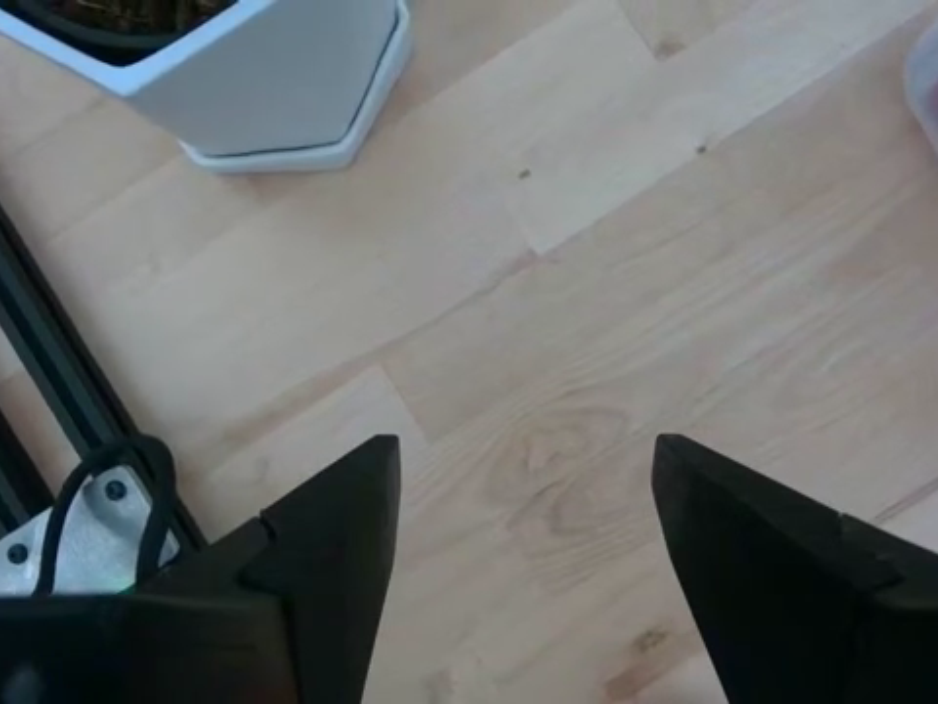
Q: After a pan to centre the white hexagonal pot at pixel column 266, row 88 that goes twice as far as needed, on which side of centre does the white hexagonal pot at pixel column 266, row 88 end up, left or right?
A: Right
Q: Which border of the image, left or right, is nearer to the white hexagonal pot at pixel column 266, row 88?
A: Left
